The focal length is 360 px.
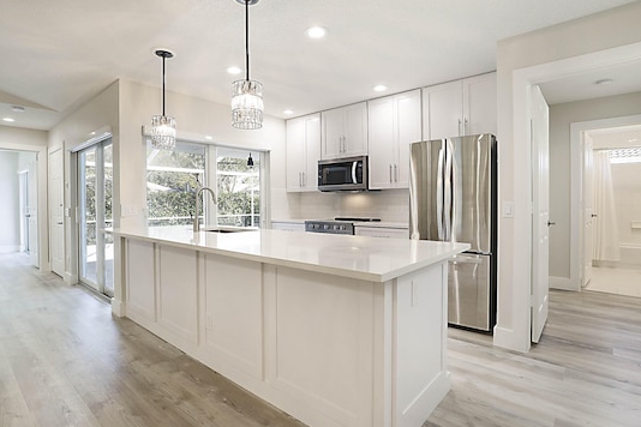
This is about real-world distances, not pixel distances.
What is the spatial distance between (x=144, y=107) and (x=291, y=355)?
3.27m

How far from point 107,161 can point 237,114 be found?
285cm

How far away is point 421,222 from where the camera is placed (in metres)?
3.41

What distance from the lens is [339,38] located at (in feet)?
9.22

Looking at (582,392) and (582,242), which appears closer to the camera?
(582,392)

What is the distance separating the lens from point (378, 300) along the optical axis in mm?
1517

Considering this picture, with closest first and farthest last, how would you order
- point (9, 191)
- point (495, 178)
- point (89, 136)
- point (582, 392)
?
point (582, 392), point (495, 178), point (89, 136), point (9, 191)

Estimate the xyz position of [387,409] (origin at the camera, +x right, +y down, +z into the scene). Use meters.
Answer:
(0.29, 0.85, 1.56)

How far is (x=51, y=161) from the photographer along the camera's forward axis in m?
5.93

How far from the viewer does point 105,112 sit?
4031mm

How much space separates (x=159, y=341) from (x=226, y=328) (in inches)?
39.3

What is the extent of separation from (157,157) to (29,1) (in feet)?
6.64

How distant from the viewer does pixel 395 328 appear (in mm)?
1572

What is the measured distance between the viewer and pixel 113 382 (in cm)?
228

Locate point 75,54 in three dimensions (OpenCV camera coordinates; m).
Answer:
(-2.15, -1.39, 3.10)

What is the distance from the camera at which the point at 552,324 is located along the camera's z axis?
3.29 m

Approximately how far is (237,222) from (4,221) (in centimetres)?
687

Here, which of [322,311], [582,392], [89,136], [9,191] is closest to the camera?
[322,311]

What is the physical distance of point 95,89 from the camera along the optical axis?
4.03m

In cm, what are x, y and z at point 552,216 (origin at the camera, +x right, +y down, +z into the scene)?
(302, 3, 462)

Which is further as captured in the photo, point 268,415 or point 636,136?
point 636,136

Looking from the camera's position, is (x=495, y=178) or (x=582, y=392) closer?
(x=582, y=392)

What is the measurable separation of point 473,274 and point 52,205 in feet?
21.2
